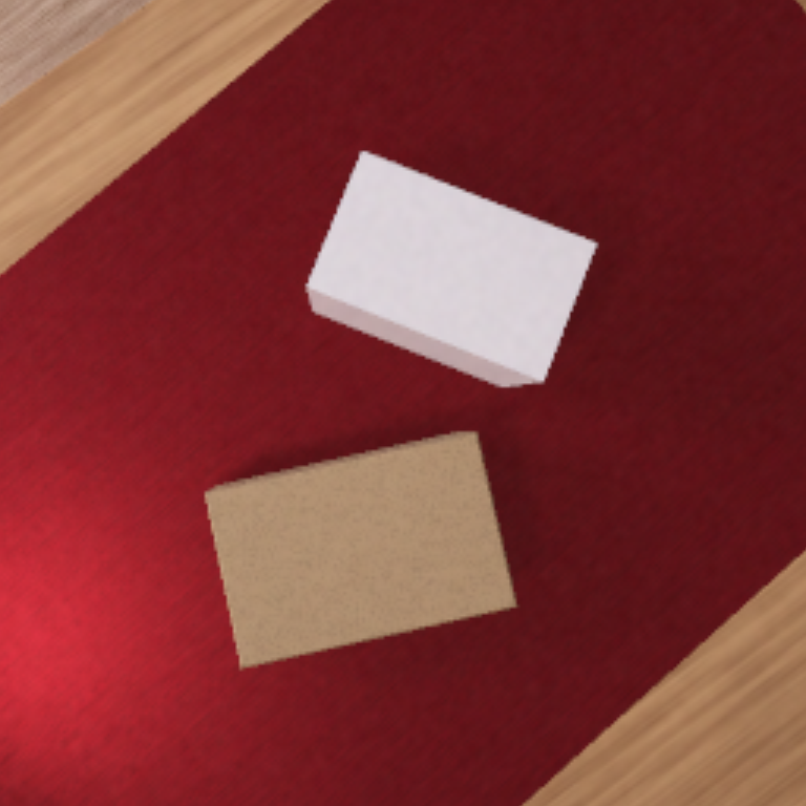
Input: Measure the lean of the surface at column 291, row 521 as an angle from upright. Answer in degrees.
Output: 90
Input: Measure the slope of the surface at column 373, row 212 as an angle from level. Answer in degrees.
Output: 0
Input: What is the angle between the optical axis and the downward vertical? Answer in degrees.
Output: 4
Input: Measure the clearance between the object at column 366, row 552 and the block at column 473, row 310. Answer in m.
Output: 0.02
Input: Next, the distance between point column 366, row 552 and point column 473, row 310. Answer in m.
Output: 0.09
